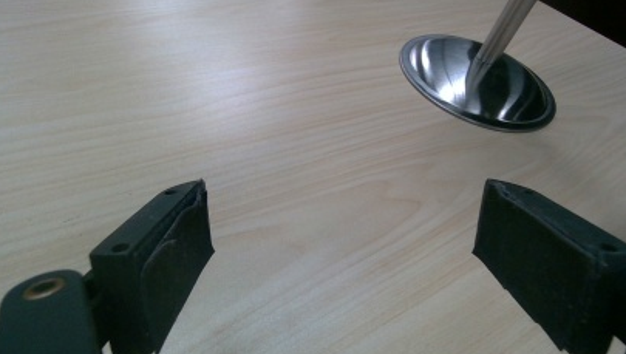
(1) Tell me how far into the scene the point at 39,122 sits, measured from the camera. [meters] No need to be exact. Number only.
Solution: 0.20
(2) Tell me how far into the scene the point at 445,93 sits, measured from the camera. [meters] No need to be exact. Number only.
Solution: 0.28
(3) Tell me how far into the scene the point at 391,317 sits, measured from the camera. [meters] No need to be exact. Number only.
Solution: 0.16
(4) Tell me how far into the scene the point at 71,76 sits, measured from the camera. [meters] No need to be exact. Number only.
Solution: 0.23
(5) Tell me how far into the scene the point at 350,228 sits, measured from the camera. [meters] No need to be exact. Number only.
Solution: 0.19
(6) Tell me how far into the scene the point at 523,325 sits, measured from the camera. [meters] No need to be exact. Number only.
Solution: 0.17
